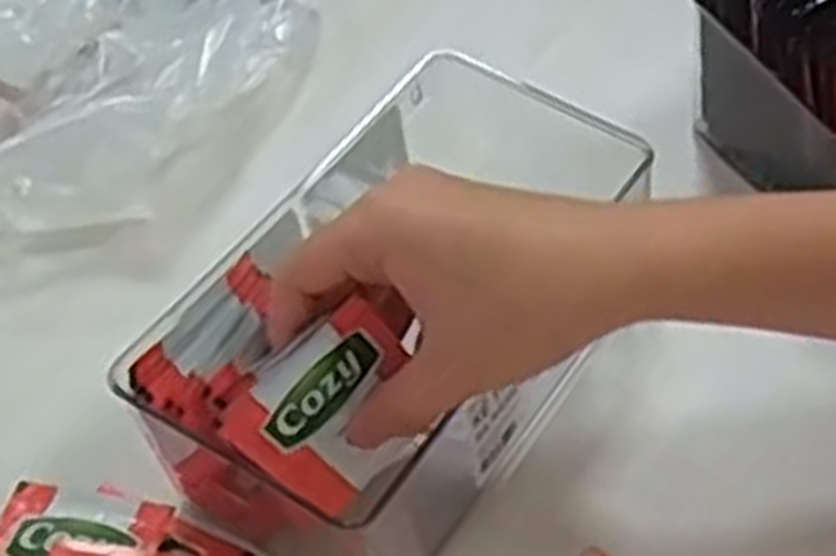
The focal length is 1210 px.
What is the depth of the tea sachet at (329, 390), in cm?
43.2
